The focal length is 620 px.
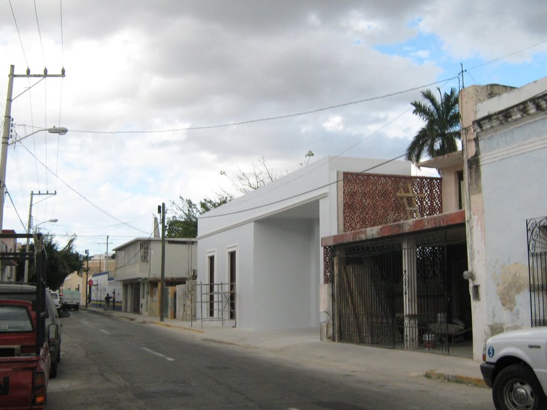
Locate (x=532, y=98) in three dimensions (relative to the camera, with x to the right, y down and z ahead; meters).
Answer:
(5.15, -2.13, 12.29)

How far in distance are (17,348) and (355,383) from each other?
6.14m

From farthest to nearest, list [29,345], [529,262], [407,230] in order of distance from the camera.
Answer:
1. [407,230]
2. [529,262]
3. [29,345]

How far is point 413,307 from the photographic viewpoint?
1713cm

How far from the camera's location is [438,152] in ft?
134

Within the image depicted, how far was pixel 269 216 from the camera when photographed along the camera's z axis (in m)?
26.0

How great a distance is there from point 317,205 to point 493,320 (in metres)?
10.5

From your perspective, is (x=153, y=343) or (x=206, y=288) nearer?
(x=153, y=343)

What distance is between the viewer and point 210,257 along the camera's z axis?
33.3m

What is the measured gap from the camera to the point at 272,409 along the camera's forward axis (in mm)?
8718

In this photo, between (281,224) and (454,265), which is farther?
(281,224)

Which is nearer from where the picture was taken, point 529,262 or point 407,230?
point 529,262

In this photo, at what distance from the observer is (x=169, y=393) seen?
395 inches

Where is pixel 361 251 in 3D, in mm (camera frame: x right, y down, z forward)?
(2706, 1427, 19060)

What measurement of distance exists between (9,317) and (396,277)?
12.7 meters

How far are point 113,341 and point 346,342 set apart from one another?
25.1 feet

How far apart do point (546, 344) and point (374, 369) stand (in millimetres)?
6821

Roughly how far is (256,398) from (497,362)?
11.9ft

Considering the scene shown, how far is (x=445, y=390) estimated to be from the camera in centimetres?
1100

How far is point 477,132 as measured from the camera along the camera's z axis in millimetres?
13947

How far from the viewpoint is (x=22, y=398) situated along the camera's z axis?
654 cm

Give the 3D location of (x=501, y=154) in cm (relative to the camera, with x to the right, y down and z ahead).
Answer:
(489, -109, 1323)

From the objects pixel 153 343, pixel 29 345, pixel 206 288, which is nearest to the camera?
pixel 29 345
